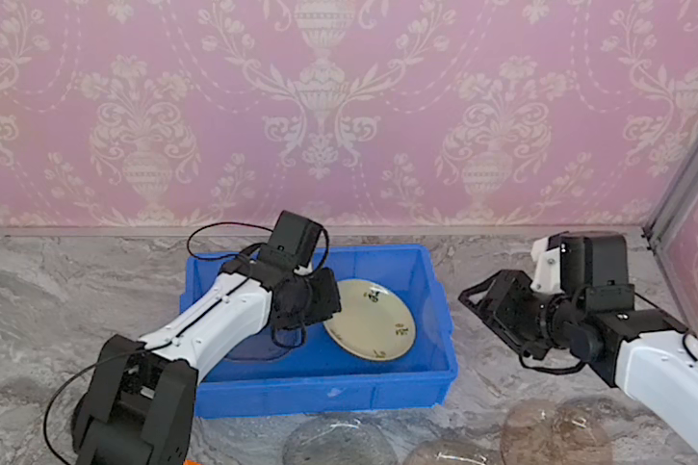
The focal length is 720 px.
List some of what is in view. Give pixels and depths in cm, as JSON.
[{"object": "pink glass plate", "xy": [552, 451], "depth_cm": 97.6}]
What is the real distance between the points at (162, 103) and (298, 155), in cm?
22.9
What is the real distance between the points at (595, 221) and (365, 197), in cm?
42.0
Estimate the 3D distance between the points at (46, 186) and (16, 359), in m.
0.31
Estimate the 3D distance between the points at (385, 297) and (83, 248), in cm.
51.9
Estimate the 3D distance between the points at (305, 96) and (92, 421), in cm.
61.8
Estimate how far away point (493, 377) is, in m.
1.05
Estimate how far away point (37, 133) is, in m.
1.12
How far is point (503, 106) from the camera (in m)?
1.08
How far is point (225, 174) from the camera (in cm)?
118.1
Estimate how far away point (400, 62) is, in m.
1.02
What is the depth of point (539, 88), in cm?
105.5
